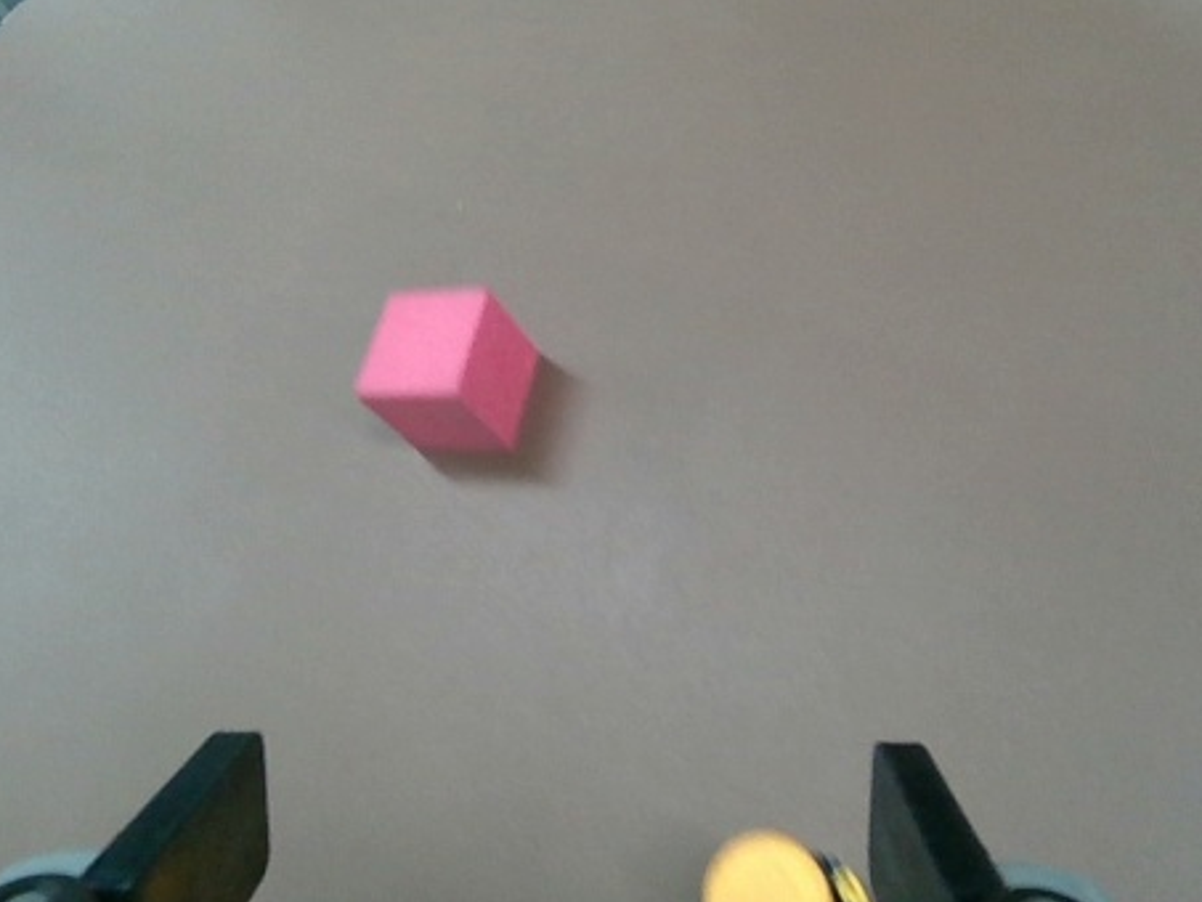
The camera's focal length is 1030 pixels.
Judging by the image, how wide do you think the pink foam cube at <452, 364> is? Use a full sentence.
Side to side, the width of the pink foam cube at <452, 364> is about 3.2 inches.
